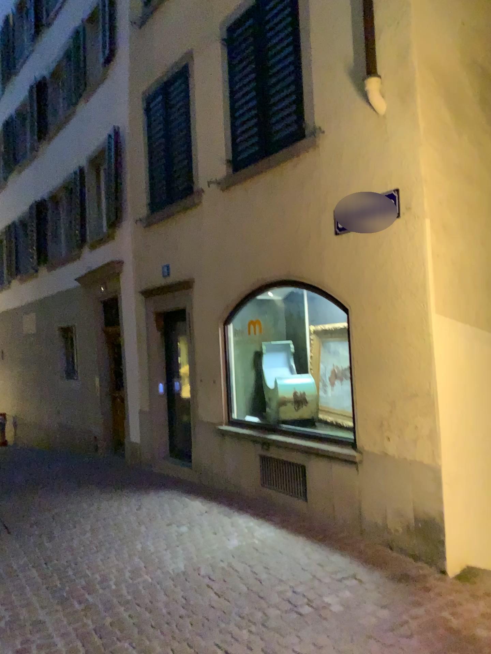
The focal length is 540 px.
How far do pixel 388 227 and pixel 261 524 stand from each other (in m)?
2.76

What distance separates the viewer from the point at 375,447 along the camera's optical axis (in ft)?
13.3

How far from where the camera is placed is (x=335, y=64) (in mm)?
4391

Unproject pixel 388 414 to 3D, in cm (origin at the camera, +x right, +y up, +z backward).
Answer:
(105, -69, -394)

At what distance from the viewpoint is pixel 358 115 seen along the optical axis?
165 inches

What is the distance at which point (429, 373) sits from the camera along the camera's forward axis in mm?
3670

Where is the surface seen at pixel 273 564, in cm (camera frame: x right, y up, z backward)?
(21, -174, -385)

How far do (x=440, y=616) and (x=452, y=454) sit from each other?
3.35 feet

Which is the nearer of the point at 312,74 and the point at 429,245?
the point at 429,245

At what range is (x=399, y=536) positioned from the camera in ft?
12.6

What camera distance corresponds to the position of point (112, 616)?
329cm

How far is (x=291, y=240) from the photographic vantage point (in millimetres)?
4836

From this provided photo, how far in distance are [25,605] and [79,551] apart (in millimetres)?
926

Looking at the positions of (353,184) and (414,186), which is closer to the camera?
(414,186)

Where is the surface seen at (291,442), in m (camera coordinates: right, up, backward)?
(0.42, -1.09, -4.83)

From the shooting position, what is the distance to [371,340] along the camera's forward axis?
411 centimetres

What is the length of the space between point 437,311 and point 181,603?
8.42 feet

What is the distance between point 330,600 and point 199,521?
192 centimetres

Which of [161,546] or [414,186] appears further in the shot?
[161,546]

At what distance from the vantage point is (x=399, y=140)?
3836 mm

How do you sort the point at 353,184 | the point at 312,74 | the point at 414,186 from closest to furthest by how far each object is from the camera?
the point at 414,186, the point at 353,184, the point at 312,74

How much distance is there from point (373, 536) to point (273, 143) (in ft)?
11.3

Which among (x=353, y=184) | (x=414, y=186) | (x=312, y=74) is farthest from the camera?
(x=312, y=74)
